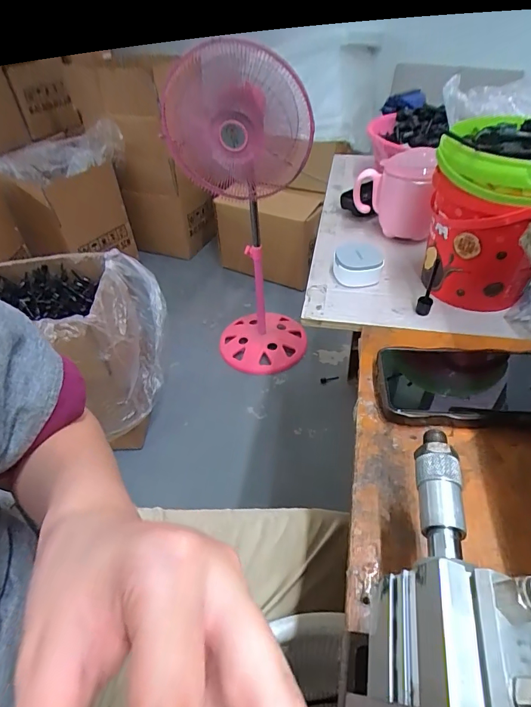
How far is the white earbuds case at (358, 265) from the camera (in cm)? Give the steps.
Endpoints: (332, 265), (384, 265)
Real size ≈ 6.1 cm
Size in the image = 384 − 332 = 52 px
Focal length ≈ 410 px
Distance = focal length × real size / size in the image = 410 × 6.1 / 52 = 48.1 cm
